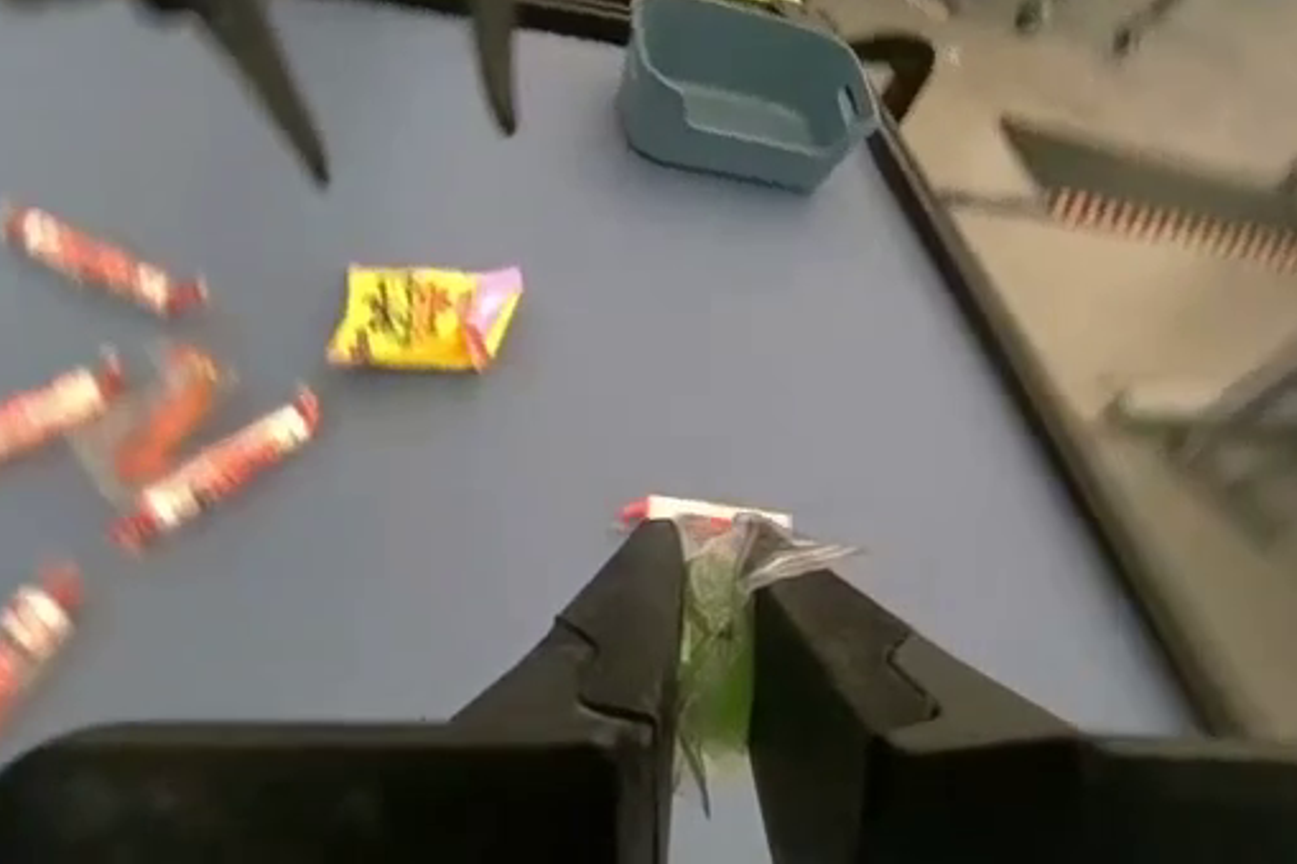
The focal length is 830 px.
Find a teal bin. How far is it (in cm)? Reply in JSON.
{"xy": [745, 98], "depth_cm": 56.4}
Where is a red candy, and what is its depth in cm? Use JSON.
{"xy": [87, 261], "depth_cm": 33.2}
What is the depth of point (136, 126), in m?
0.392
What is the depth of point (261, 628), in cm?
27.6
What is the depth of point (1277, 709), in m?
1.545
